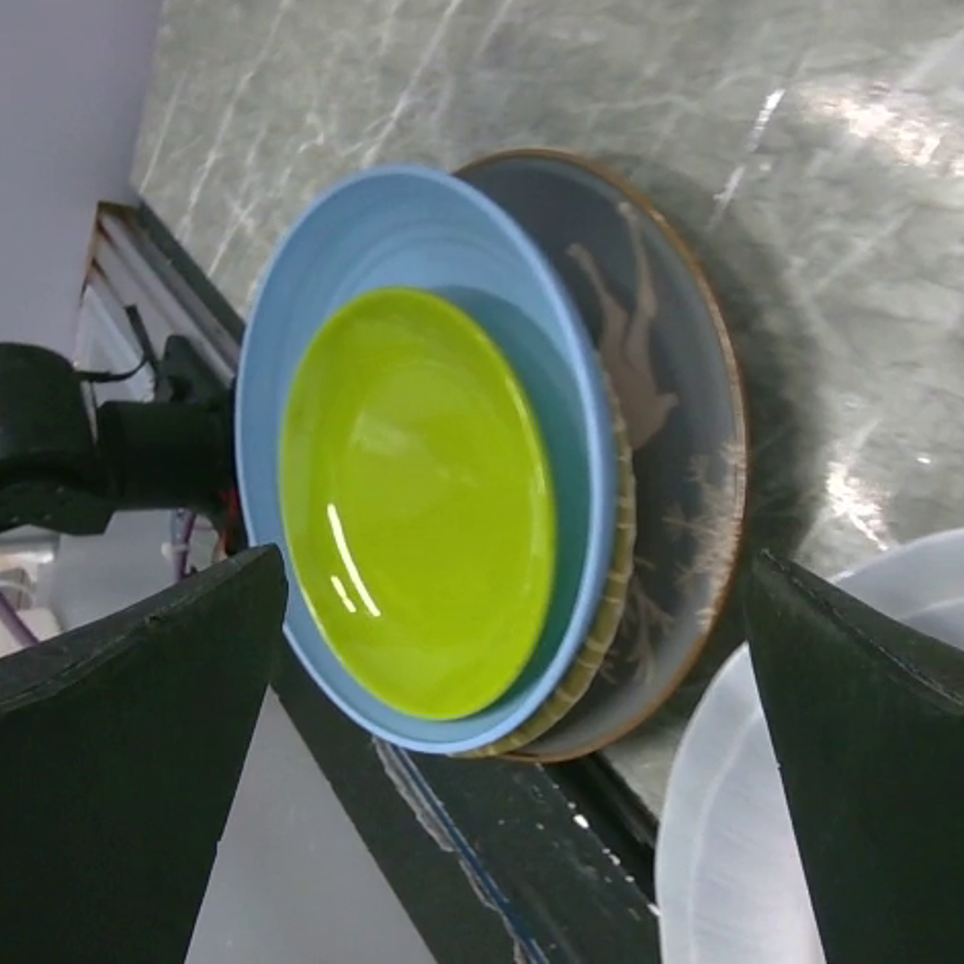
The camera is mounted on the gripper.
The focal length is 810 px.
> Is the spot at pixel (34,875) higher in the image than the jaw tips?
No.
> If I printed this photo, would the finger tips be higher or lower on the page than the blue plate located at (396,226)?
The finger tips are lower in the photo.
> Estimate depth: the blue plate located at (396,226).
I'd estimate 0.282 meters.
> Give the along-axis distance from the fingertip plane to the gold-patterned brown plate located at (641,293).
About 0.120 meters.
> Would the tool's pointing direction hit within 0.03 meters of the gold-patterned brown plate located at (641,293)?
no
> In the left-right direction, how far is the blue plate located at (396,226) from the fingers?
Looks like 0.046 meters left.
